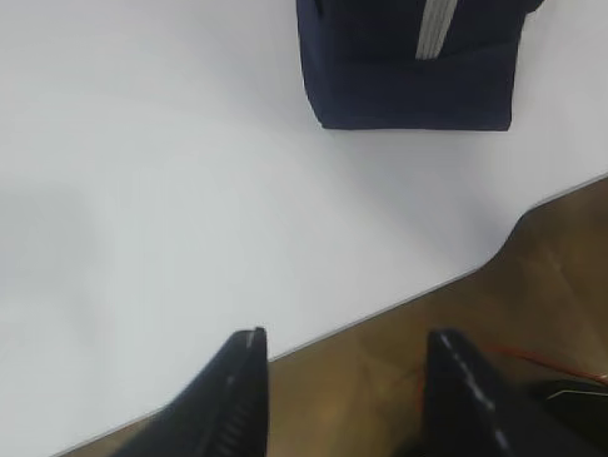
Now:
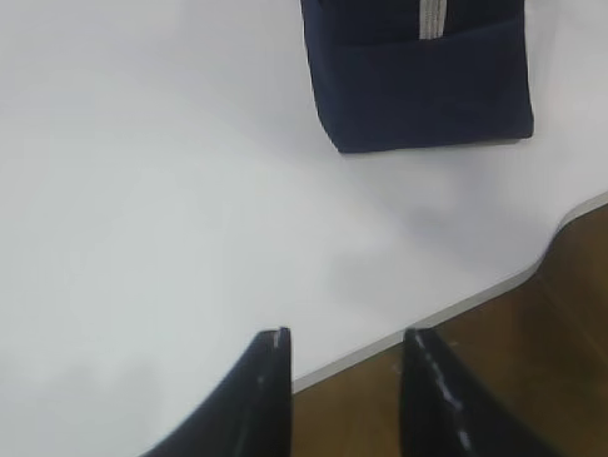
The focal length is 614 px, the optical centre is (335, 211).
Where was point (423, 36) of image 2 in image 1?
[419, 57]
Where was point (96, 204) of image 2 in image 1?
[85, 165]
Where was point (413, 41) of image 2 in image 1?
[409, 61]
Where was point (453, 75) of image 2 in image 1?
[443, 84]
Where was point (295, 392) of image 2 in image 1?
[273, 363]
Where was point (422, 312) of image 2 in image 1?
[392, 298]
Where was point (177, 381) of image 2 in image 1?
[175, 351]
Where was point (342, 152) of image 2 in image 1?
[326, 127]
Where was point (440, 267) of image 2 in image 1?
[412, 255]
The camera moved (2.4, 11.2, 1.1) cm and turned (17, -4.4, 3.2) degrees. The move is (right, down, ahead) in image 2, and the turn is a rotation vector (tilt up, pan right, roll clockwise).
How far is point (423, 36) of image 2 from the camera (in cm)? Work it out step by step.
Same point in image 1: (419, 57)
Lens distortion: small
With the camera's turn undone = (419, 57) rotated by (-17, 4.4, -3.2) degrees = (461, 236)
Parallax in y = 236 − 36 = 200 px
Pixels from centre = 236 − 211 = 25 px
Depth = (focal length × move down − pixels from centre × move ahead) ÷ parallax = (614 × 11.2 − 25 × 1.1) ÷ 200 = (6876.8 − 27.5) ÷ 200 = 6849.3 ÷ 200 = 34.2 cm
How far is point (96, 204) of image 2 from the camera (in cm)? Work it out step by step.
Same point in image 1: (85, 165)
Lens distortion: small
With the camera's turn undone = (85, 165) rotated by (-17, 4.4, -3.2) degrees = (136, 361)
Parallax in y = 361 − 204 = 157 px
Pixels from centre = 361 − 211 = 150 px
Depth = (focal length × move down − pixels from centre × move ahead) ÷ parallax = (614 × 11.2 − 150 × 1.1) ÷ 157 = (6876.8 − 165) ÷ 157 = 6711.8 ÷ 157 = 42.8 cm
